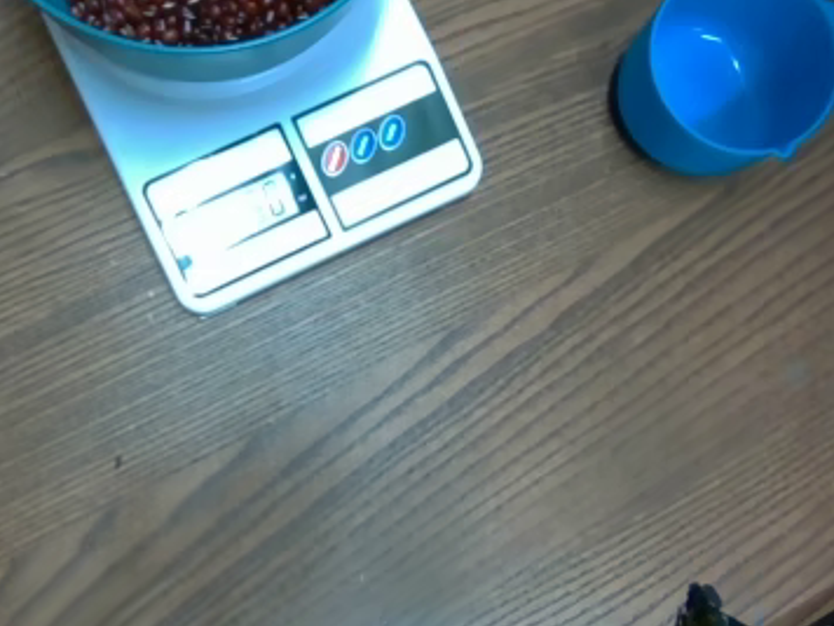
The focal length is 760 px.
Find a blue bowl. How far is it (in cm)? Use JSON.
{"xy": [233, 59], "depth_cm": 27.2}
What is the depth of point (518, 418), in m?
0.358
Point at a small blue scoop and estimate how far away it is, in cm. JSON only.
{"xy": [732, 64], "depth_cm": 36.4}
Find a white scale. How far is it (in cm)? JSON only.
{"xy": [279, 162], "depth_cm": 33.8}
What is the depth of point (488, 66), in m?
0.368
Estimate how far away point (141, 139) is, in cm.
33.4
